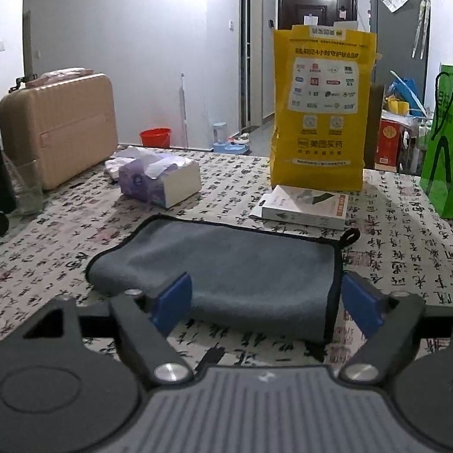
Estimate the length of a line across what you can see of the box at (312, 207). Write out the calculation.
True size ≈ 13.1 cm
Endpoints: (264, 201), (346, 212)
Size in the image = sqrt((346 - 264)^2 + (212 - 201)^2) = 83 px
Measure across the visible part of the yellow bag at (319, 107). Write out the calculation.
True size ≈ 16.5 cm
Endpoints: (275, 106), (367, 109)
Size in the image = sqrt((367 - 275)^2 + (109 - 106)^2) = 92 px
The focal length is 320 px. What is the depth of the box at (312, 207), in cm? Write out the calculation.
Depth = focal length * true size / size in the image = 320 * 13.1 / 83 = 50.5 cm
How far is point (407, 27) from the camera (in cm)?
245.4
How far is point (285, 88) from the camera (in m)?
0.542
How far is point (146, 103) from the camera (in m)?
2.993
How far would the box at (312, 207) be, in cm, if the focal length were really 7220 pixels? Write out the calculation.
Depth = focal length * true size / size in the image = 7220 * 13.1 / 83 = 1139.5 cm
